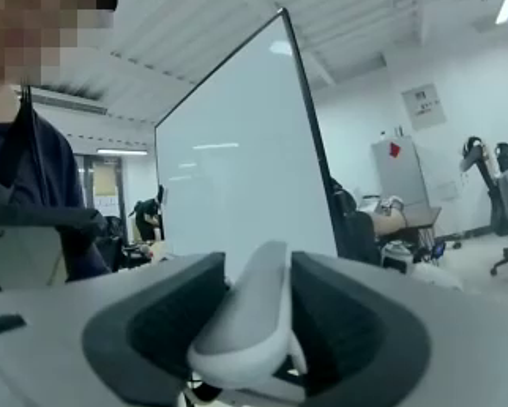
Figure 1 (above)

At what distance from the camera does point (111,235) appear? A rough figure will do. ~1.6 m
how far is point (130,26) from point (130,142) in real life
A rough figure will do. ~3.3 m
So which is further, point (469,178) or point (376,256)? point (469,178)
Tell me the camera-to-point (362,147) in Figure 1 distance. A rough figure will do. ~3.3 m
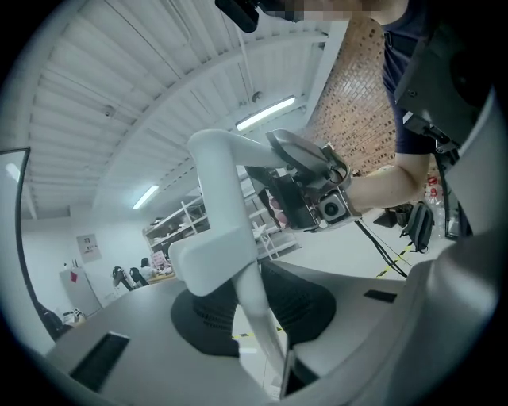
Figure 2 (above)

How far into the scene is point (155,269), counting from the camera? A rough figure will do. ~2.0 m
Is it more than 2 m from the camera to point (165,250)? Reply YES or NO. YES
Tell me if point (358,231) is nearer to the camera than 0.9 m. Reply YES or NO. NO
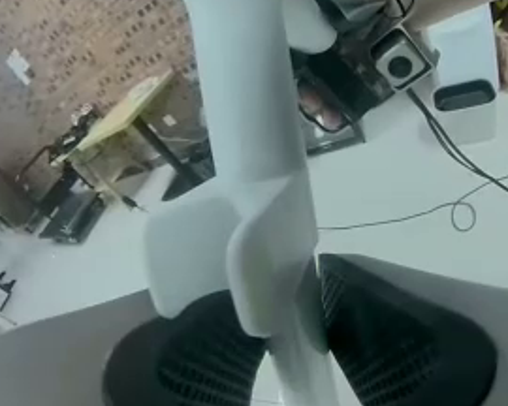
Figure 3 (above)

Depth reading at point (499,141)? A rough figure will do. ~1.0 m
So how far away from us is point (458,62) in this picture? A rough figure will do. ~1.0 m
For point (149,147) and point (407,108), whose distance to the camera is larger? point (149,147)
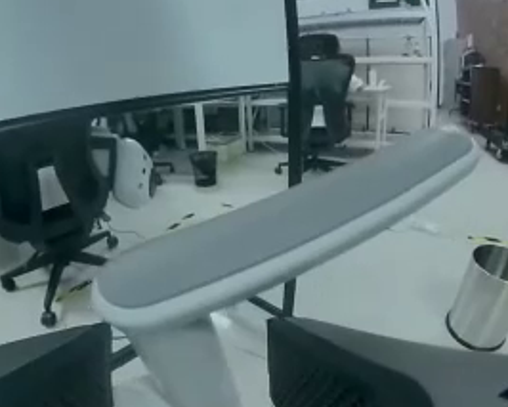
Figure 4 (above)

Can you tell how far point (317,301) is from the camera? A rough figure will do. ~1.2 m
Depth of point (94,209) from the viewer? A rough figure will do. ~1.0 m
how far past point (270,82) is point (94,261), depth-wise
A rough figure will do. ~0.6 m
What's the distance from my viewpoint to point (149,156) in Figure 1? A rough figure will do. ~4.9 m
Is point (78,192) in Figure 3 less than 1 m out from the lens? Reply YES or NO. NO
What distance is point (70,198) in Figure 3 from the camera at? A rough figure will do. ~3.0 m
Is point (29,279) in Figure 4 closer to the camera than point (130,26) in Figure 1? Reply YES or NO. YES
